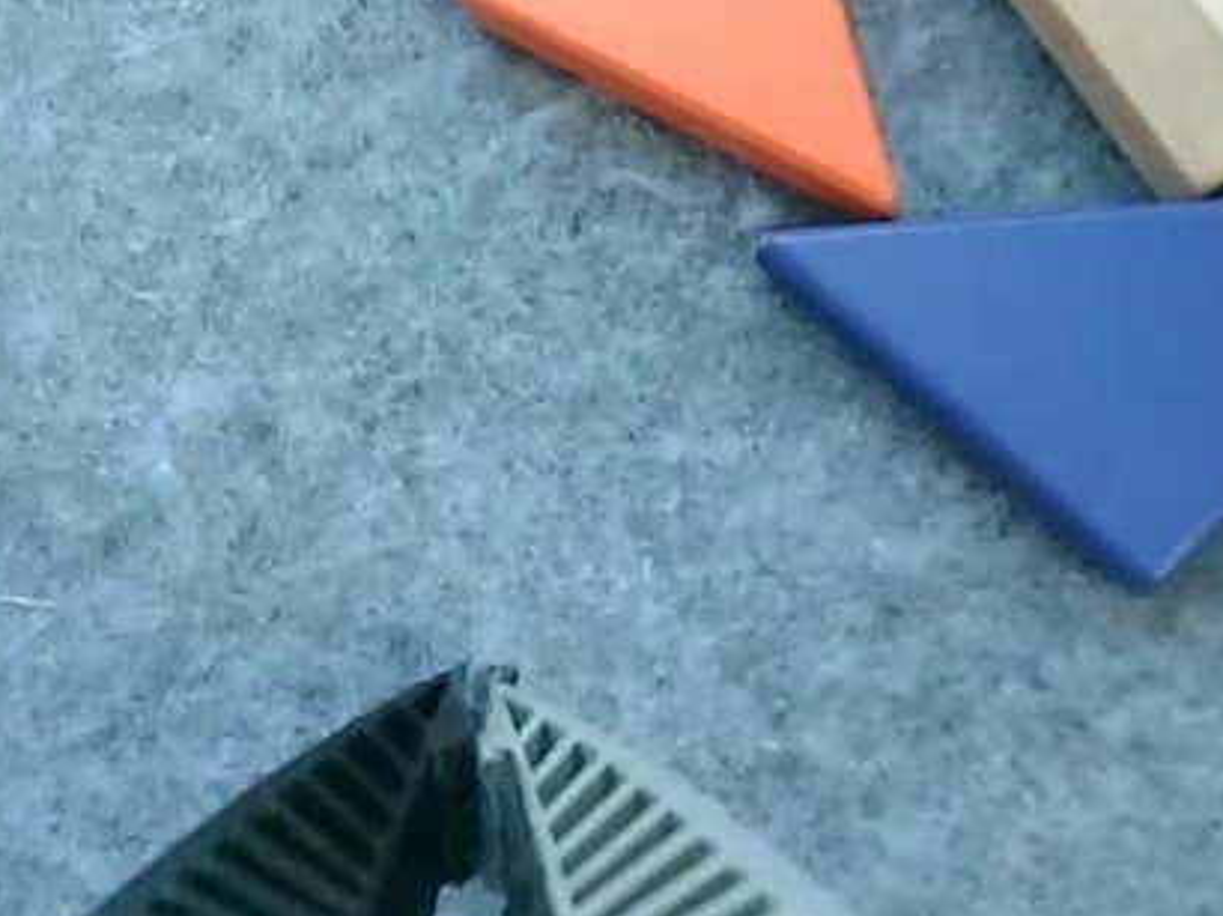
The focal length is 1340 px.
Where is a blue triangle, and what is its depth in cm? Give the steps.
Pixel: (1135, 362)
Edge pixels: (1123, 210), (1149, 585)
Size in pixels = √((1149 - 1123)² + (585 - 210)²) = 376 px
Physical size ≈ 3.4 cm
Distance = focal length × physical size / size in pixels = 1340 × 3.4 / 376 = 12.1 cm
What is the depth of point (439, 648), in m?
0.14
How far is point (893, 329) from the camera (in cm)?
12.4
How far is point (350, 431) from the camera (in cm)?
14.1
